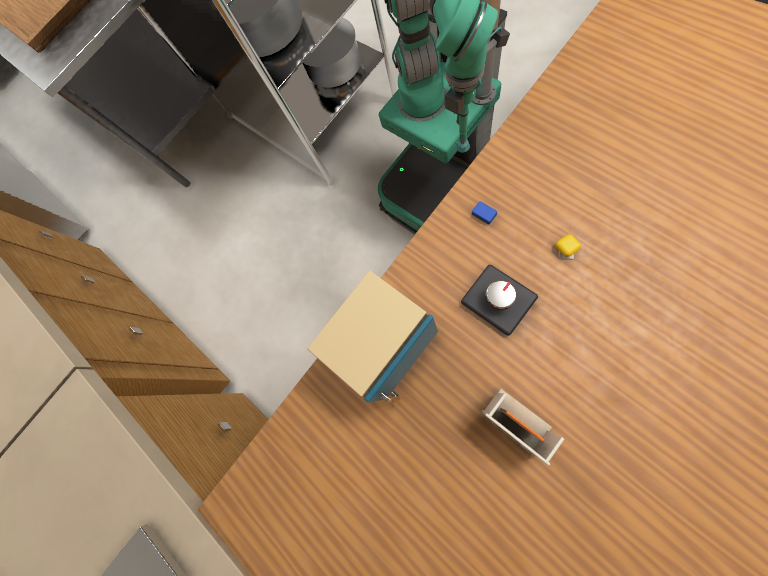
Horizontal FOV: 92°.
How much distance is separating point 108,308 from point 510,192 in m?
1.834

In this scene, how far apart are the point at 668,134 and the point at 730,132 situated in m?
0.142

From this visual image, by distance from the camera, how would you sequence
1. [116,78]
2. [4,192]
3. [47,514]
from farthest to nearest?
[116,78] → [4,192] → [47,514]

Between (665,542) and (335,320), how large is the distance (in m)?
0.835

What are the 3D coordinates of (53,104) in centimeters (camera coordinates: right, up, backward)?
(-261.1, 145.0, -292.6)

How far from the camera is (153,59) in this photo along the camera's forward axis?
93.05 inches

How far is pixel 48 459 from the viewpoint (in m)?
1.076

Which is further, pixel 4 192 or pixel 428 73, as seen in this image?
pixel 4 192

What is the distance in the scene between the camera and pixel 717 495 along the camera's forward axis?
779 millimetres

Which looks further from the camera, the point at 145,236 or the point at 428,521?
the point at 145,236

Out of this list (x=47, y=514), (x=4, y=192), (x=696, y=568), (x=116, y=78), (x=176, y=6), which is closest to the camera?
(x=696, y=568)

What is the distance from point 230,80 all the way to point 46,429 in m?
1.636

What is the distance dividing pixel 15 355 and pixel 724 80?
2.257 meters

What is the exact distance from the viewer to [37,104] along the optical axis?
2.963 metres

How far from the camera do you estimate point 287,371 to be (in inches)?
78.73

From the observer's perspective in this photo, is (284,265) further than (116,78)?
No

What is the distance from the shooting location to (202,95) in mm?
2201

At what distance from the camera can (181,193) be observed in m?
2.452

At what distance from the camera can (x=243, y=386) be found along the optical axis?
79.75 inches

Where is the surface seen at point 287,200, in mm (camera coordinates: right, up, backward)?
(-594, 539, -2279)

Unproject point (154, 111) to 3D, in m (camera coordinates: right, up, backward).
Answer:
(-1.390, 1.069, -2.243)

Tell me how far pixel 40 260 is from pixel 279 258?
1.087 m

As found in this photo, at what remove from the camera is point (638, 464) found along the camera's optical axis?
819 millimetres
